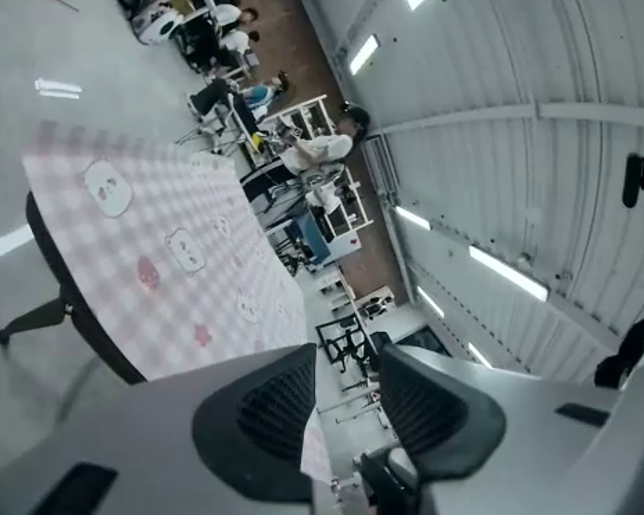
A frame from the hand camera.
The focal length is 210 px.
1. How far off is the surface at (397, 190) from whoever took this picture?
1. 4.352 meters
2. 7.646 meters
1
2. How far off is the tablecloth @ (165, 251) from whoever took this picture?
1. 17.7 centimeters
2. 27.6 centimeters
2
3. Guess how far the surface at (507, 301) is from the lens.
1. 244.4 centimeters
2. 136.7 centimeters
1
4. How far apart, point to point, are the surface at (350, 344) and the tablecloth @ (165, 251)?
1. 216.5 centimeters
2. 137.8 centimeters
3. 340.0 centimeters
3
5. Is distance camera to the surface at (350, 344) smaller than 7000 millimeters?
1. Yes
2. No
1
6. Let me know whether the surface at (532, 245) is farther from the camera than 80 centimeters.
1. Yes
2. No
1
